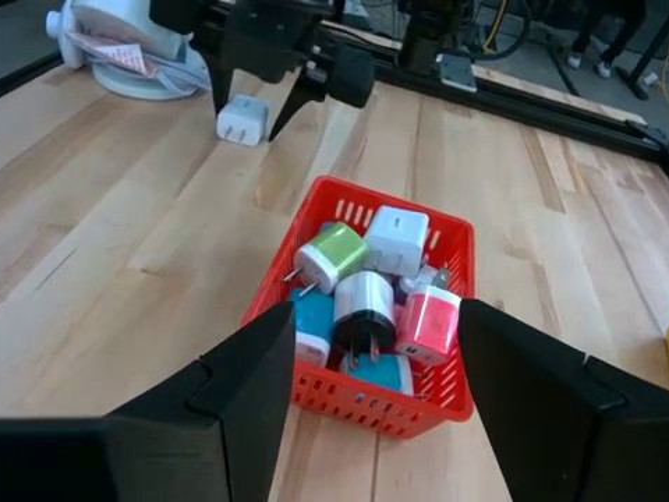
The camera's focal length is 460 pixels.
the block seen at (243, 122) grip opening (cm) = 4.5
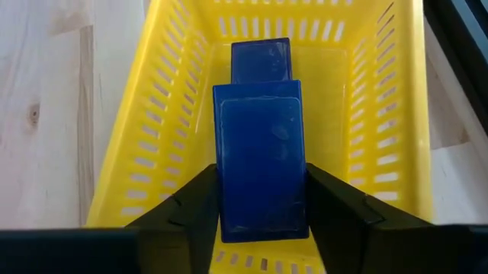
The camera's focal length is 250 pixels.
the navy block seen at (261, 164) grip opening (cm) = 3.3
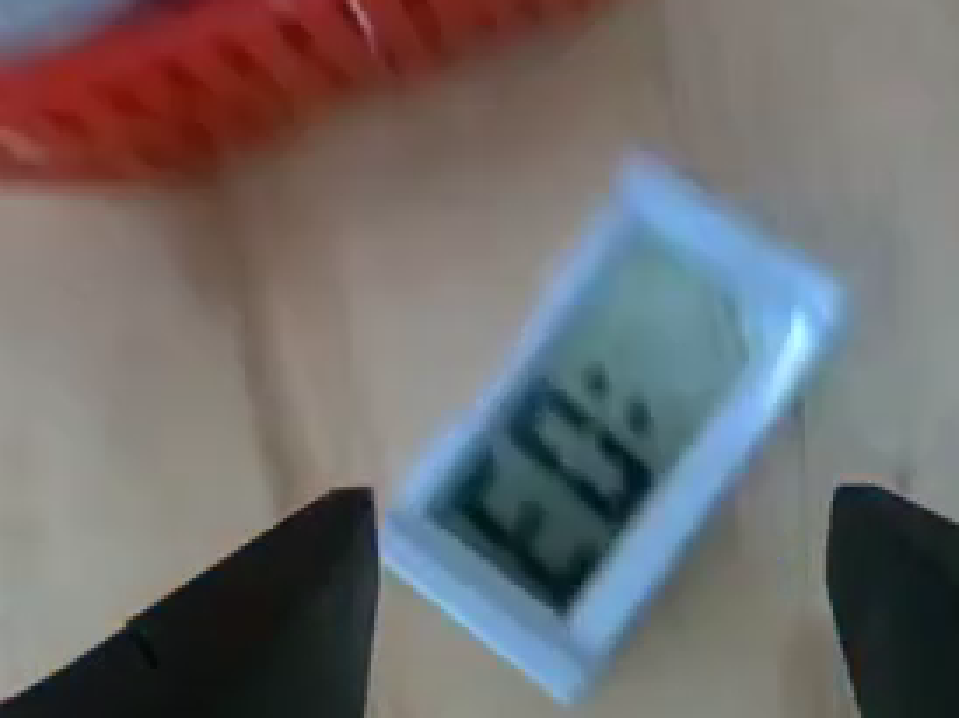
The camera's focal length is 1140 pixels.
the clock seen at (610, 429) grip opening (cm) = 3.1
